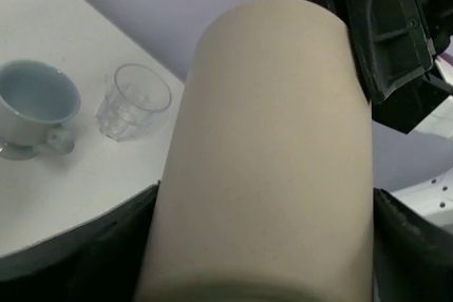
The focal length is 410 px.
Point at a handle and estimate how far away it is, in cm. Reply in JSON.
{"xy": [60, 143], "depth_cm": 44.9}
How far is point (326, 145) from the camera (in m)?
0.120
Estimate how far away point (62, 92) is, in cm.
48.1
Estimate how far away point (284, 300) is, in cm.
9.3
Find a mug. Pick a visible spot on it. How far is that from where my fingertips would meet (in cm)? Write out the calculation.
Where the fingertips would meet: pixel (269, 195), depth ~ 14.9 cm
Mug: pixel (35, 98), depth ~ 47.9 cm
Ahead = object depth - fingertip depth = 47.9 - 14.9 = 33.0 cm
Right of the fingertips ~ -28.7 cm
Down from the fingertips ~ -7.3 cm
Total distance = sqrt(ahead**2 + right**2 + down**2) = sqrt(33.0**2 + (-28.7)**2 + (-7.3)**2) = 44.3 cm
